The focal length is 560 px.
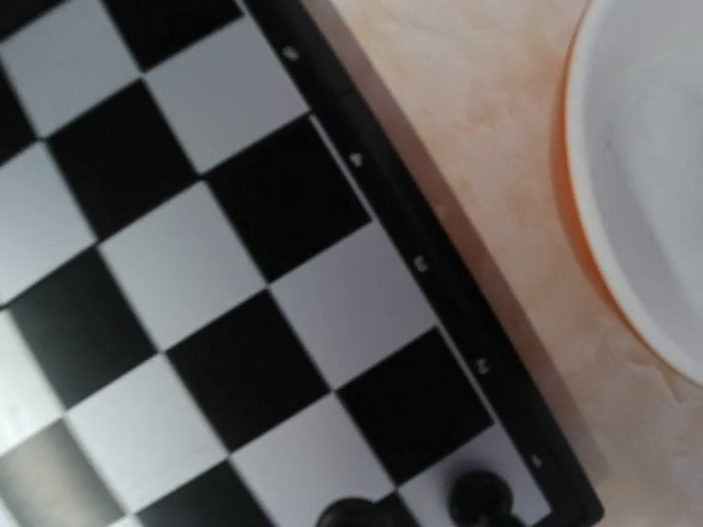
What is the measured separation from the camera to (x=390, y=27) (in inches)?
6.31

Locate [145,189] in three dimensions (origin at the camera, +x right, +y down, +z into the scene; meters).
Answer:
(-0.051, -0.019, 0.137)

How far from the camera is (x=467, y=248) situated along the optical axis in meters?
0.16

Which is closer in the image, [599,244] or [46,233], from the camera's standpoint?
[599,244]

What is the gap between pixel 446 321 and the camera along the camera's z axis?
0.471 ft

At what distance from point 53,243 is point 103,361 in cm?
3.3

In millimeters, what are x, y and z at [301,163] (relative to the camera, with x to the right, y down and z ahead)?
(-11, -26, 141)

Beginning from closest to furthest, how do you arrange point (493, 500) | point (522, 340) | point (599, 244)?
point (599, 244)
point (493, 500)
point (522, 340)

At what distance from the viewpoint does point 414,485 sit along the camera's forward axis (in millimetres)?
142

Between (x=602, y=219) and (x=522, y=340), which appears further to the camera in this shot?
(x=522, y=340)

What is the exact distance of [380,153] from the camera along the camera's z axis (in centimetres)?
14.3

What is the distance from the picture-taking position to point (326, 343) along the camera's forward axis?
5.54 inches

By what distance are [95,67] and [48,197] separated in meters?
0.04

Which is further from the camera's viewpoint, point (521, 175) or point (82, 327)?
point (521, 175)

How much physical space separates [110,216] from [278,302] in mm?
48

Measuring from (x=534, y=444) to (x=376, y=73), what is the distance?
4.52 inches

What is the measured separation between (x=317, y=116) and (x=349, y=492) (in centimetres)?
9.8

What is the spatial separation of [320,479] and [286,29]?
11.8 centimetres

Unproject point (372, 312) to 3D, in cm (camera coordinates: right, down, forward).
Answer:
(0.7, 1.2, 14.2)

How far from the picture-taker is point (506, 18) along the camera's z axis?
164 millimetres

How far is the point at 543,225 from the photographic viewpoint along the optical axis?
0.16 metres

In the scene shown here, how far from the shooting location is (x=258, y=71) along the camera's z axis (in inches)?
5.54

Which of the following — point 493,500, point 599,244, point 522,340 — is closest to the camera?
point 599,244
